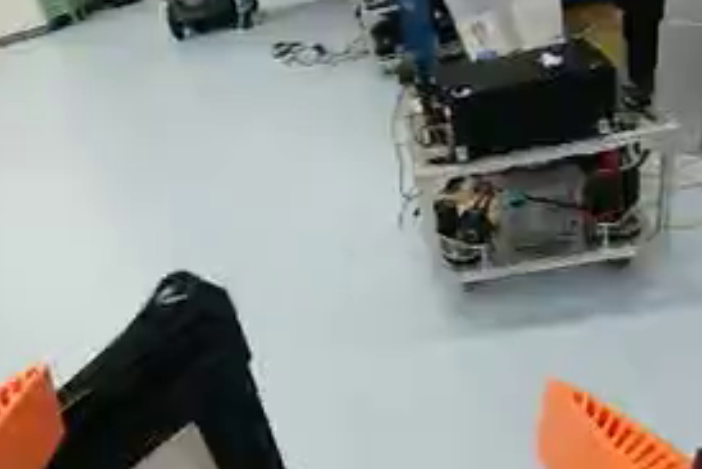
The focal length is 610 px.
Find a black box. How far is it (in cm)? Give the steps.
Position in the image: (546, 98)
Opposite edges: (439, 114), (615, 84)
Size in the image = sqrt((615 - 439)**2 + (114 - 84)**2) = 179 px
Physical size ~ 34.0 cm
Distance from the camera = focal length * physical size / size in the image = 610 * 34.0 / 179 = 115.9 cm
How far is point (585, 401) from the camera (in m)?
0.16
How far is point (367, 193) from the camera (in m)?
2.02
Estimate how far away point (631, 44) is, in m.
2.11
